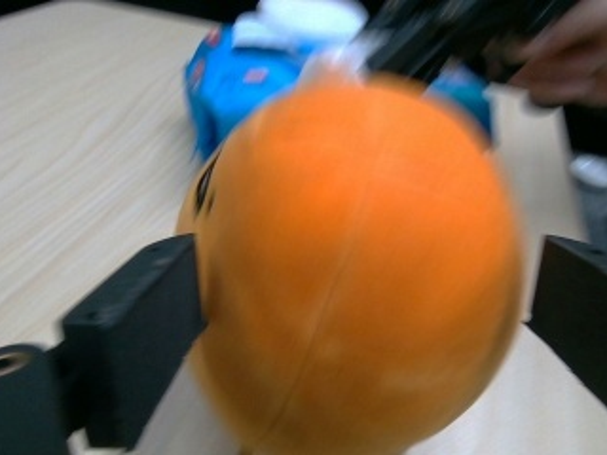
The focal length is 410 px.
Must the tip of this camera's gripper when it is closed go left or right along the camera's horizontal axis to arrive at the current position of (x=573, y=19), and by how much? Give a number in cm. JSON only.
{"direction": "right", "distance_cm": 9.1}

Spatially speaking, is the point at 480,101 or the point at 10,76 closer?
the point at 480,101

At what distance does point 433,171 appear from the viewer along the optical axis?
81mm

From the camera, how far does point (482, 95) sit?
270 mm

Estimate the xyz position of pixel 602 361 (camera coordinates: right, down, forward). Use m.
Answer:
(0.056, 0.025, 0.073)

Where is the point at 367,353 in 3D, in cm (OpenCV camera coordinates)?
(1.2, 2.5, 8.0)

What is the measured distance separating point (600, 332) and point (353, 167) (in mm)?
56

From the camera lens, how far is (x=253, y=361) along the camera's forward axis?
0.09 meters

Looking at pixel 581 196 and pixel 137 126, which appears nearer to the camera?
pixel 137 126

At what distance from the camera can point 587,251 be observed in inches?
3.22

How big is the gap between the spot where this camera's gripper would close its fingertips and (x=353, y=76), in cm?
6.3

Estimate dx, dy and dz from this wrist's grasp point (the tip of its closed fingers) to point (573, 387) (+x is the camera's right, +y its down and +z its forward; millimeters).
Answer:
(111, 68, 72)

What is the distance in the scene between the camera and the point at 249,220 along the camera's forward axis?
0.276 feet

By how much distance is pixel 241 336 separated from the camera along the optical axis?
0.09 meters

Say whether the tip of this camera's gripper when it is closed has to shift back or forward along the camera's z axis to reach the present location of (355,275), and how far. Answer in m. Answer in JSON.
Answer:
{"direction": "back", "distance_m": 0.035}

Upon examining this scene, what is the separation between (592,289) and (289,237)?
59mm

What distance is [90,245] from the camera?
0.24 metres

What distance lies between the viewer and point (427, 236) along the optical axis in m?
0.08

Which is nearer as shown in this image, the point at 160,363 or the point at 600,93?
the point at 160,363

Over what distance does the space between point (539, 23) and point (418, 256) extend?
0.12 meters

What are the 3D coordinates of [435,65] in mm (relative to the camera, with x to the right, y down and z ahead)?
(47, -58, 144)

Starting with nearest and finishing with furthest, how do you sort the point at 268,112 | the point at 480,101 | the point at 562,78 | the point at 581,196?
1. the point at 268,112
2. the point at 562,78
3. the point at 480,101
4. the point at 581,196

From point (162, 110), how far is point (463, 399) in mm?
329

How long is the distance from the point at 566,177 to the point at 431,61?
0.777 ft

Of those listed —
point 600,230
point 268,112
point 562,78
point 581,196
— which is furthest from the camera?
point 581,196

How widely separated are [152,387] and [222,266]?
0.091ft

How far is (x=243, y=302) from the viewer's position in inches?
3.37
